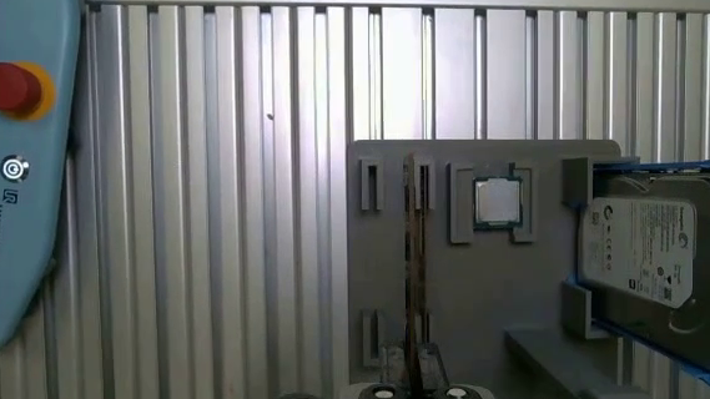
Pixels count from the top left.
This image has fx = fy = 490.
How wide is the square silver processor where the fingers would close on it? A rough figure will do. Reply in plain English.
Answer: The breadth of the square silver processor is about 3 centimetres.
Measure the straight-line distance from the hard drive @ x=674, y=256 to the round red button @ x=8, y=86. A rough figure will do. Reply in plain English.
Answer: The hard drive @ x=674, y=256 and the round red button @ x=8, y=86 are 39 centimetres apart.
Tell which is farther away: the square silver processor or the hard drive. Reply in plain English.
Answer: Given the square silver processor and the hard drive, the farther one from the lens is the square silver processor.
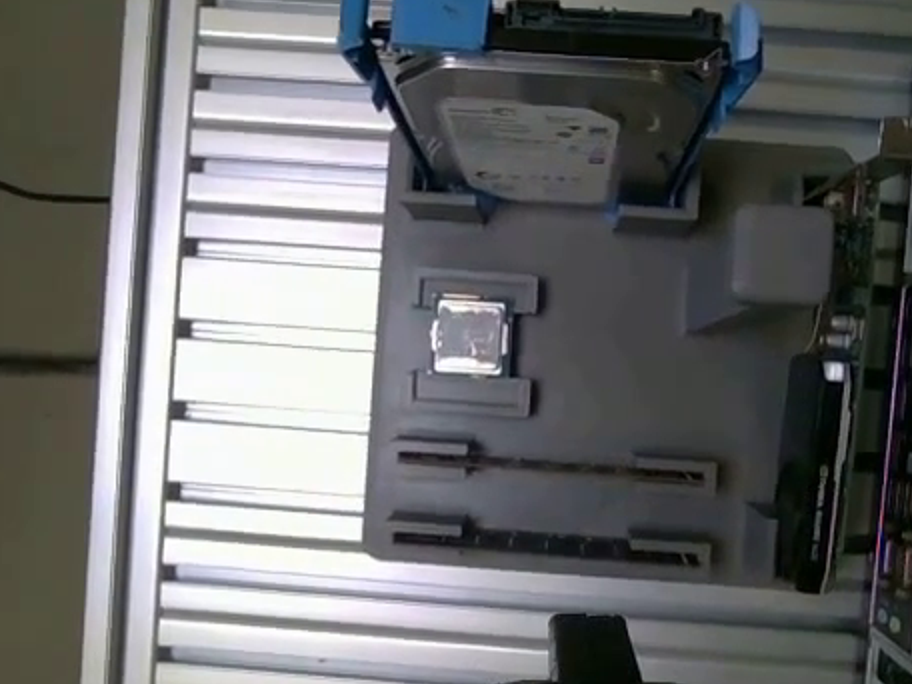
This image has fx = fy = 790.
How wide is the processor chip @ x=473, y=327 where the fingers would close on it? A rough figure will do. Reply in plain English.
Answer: The breadth of the processor chip @ x=473, y=327 is about 3 centimetres.
